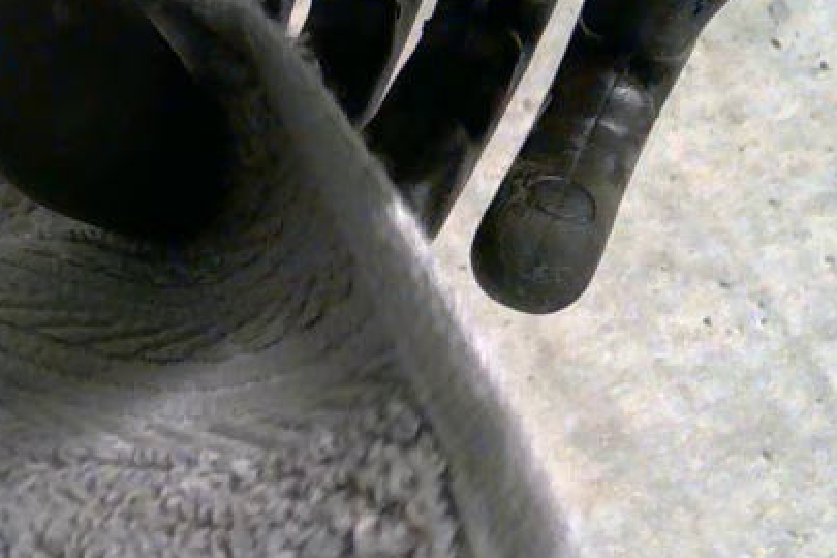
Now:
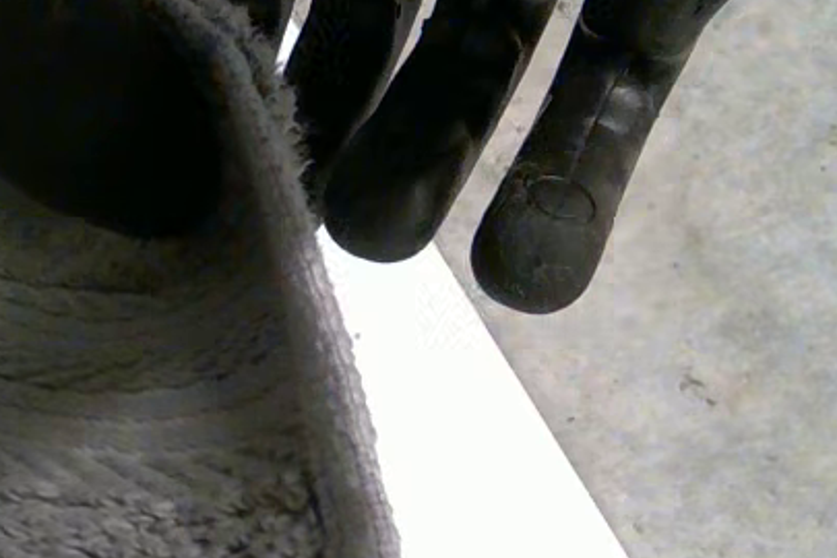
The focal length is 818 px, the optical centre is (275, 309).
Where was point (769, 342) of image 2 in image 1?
[616, 451]
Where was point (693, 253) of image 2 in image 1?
[545, 366]
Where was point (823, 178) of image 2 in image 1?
[656, 301]
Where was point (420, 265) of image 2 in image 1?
hidden
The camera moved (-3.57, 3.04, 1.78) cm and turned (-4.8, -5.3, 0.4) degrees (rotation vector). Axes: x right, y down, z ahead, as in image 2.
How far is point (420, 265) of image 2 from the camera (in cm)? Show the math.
Same point in image 1: hidden, so can't triangulate
Depth ≈ 58.4 cm
